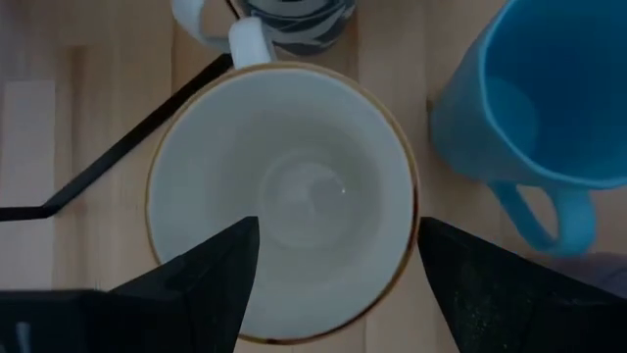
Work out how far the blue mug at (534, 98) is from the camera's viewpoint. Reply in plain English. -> Seen from the camera, the blue mug at (534, 98) lies at a depth of 0.203 m.
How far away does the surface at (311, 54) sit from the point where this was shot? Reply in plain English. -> Measured from the camera, the surface at (311, 54) is 0.222 m away.
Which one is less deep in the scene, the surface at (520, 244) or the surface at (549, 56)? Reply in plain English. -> In the comparison between the surface at (520, 244) and the surface at (549, 56), the closer to the camera is the surface at (549, 56).
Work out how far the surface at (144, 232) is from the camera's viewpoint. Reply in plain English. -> The estimated depth of the surface at (144, 232) from the camera is 0.226 m.
